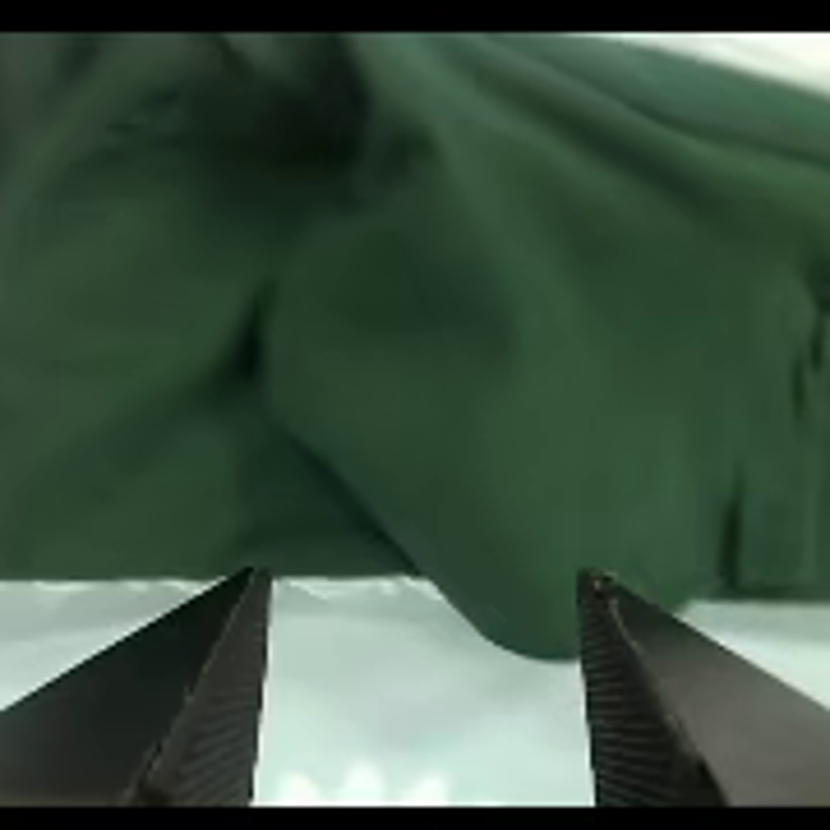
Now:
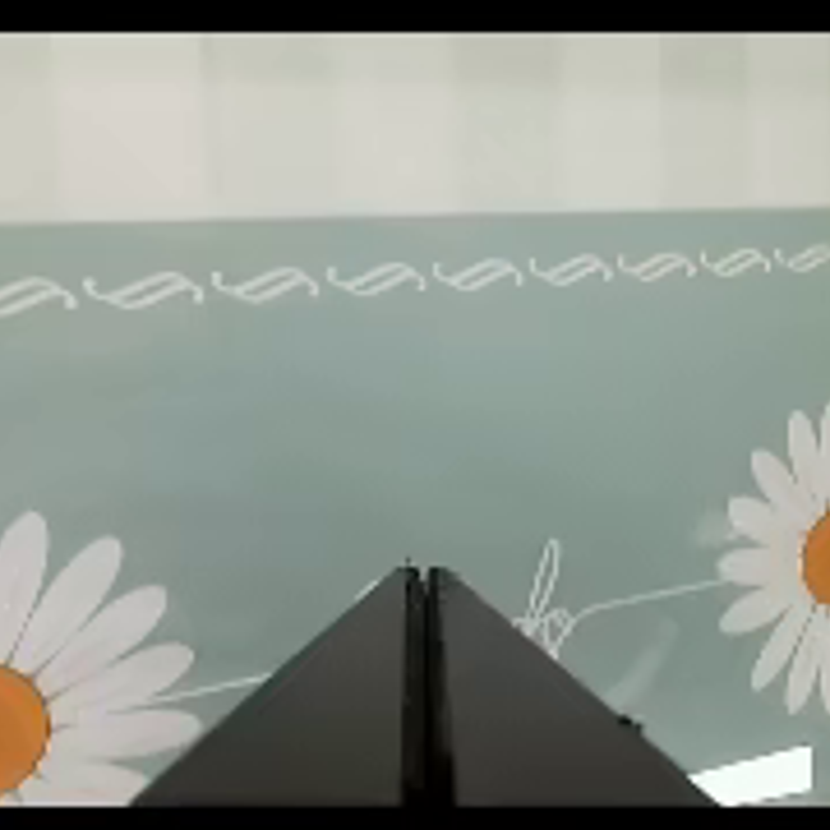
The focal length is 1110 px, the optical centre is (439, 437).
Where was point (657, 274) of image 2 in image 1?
out of view
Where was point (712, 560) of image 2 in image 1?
out of view
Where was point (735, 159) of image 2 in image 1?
out of view
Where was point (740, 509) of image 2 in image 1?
out of view
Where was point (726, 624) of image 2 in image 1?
out of view
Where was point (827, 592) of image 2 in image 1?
out of view
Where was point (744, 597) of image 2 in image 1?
out of view
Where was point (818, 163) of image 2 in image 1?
out of view
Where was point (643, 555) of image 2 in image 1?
out of view
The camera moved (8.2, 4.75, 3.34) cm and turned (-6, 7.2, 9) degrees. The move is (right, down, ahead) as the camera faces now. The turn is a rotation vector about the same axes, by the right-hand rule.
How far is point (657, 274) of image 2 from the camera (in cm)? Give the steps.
Same point in image 1: out of view, so can't triangulate
Estimated depth: about 38.0 cm
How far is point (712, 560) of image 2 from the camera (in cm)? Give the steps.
Same point in image 1: out of view, so can't triangulate
Estimated depth: about 40.2 cm
